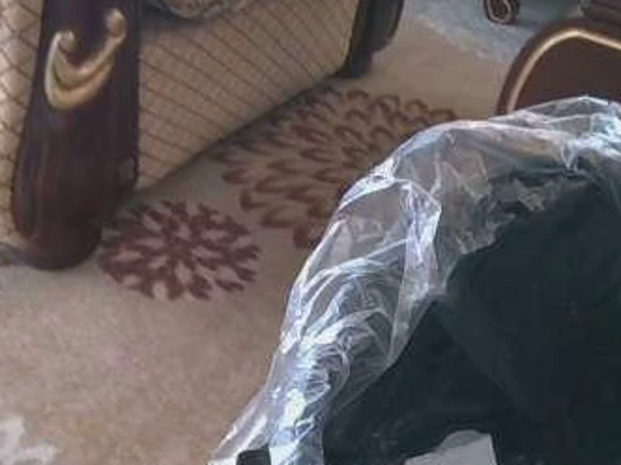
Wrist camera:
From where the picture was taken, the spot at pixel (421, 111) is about 1.45 metres away.
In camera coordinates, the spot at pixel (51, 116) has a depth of 0.76 metres.
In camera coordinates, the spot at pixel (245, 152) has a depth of 1.21 metres.
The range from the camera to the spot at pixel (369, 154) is 1.27 metres.
